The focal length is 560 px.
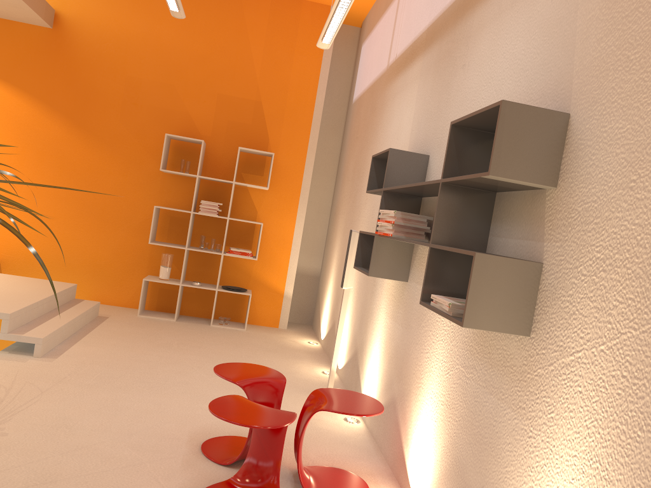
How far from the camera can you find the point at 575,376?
5.56 ft

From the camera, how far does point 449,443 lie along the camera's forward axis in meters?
2.50

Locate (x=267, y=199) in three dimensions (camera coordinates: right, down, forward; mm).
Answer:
(-684, -519, 6629)

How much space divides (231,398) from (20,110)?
509 centimetres

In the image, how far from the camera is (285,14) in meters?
6.53

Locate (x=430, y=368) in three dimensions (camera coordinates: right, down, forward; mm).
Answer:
(534, 637, 2876)

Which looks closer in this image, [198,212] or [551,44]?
[551,44]

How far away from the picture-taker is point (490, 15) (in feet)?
9.26

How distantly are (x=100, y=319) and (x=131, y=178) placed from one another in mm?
1670

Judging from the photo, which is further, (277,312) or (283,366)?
(277,312)

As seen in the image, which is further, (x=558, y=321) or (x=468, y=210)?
(x=468, y=210)

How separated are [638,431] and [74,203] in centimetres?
617

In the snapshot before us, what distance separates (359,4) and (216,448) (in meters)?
5.17

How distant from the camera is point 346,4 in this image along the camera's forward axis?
3793 millimetres

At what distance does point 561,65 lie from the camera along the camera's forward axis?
6.77 feet

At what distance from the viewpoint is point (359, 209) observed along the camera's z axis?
17.4 ft

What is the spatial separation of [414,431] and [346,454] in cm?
59

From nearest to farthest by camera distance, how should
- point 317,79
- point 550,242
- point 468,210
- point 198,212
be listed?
point 550,242
point 468,210
point 198,212
point 317,79

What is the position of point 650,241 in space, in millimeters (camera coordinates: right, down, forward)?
(848, -6, 1472)

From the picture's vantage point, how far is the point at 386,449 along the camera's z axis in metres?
3.38

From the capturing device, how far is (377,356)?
3894 mm

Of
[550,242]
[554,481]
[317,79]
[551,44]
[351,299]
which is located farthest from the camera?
[317,79]

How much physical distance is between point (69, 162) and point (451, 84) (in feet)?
15.4
